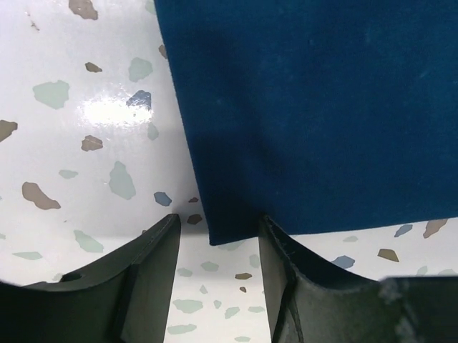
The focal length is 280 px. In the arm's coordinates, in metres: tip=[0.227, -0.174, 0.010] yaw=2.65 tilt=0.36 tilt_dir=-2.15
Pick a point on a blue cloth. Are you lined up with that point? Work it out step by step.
Blue cloth: at (318, 107)
Spot straight below the gripper: (218, 219)
Gap right in the picture ≈ 0.043 m
Gap up in the picture ≈ 0.062 m
Picture right, in the arm's axes = (cos(yaw), sin(yaw)) = (cos(2.65), sin(2.65)) = (-0.882, 0.472)
Picture up, in the arm's axes = (-sin(yaw), cos(yaw)) = (-0.472, -0.882)
Move = gap right × picture right + gap up × picture up = 0.043 × (-0.882, 0.472) + 0.062 × (-0.472, -0.882) = (-0.067, -0.034) m
Target = tip + move = (0.227, -0.174) + (-0.067, -0.034) = (0.160, -0.208) m
Distance to move = √((-0.067)² + (-0.034)²) = 0.075 m
Lined up (within 0.02 m)? 0.075 ≥ 0.02, so no
